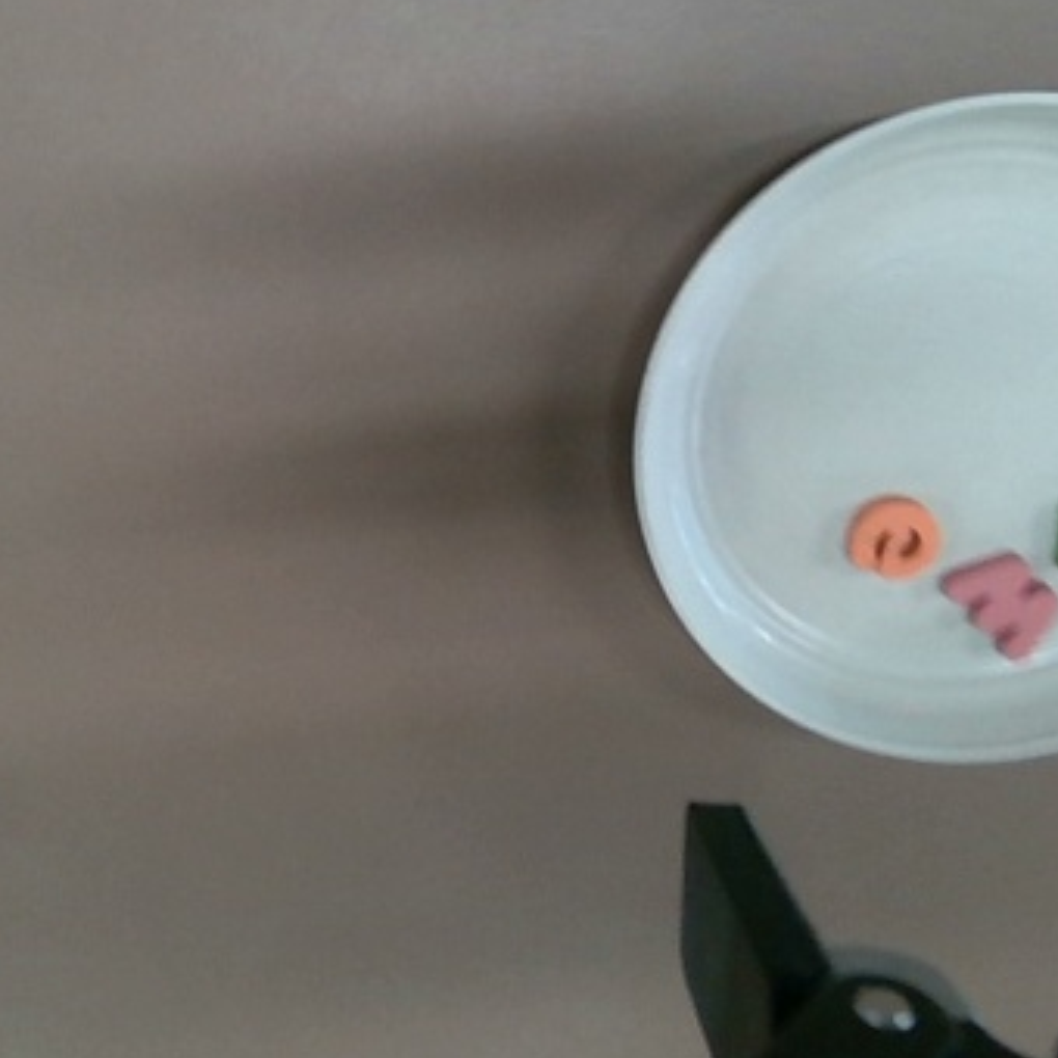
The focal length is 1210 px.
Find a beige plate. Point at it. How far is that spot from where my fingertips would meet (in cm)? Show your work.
Where the fingertips would meet: at (339, 822), depth: about 16.4 cm
Beige plate: at (975, 269), depth: about 34.6 cm
Ahead = object depth - fingertip depth = 34.6 - 16.4 = 18.2 cm
Right of the fingertips: about 17.1 cm
Down from the fingertips: about -9.3 cm
Distance = sqrt(ahead^2 + right^2 + down^2) = sqrt(18.2^2 + 17.1^2 + (-9.3)^2) = 26.6 cm
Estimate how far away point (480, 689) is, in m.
0.403
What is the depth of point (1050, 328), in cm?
34.9
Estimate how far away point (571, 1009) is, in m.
0.434
